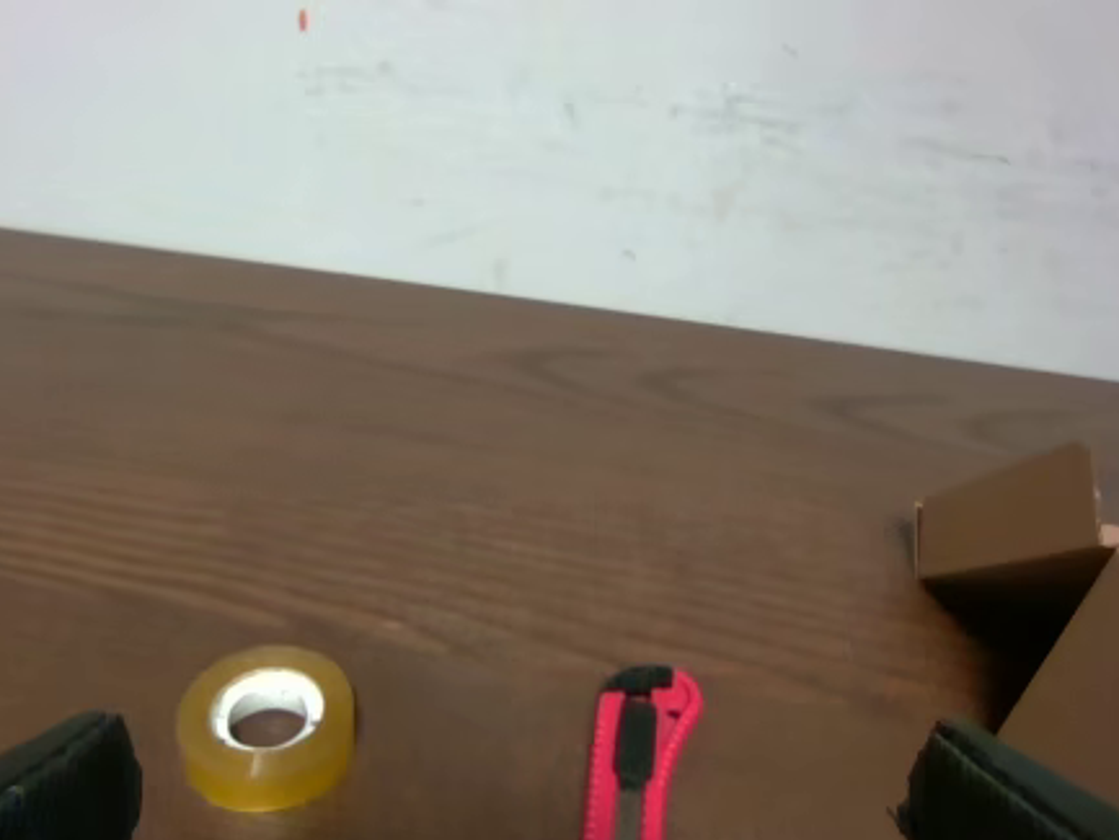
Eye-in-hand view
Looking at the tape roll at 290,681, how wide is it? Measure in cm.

5.6 centimetres wide.

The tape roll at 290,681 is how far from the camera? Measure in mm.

Close to 288 millimetres.

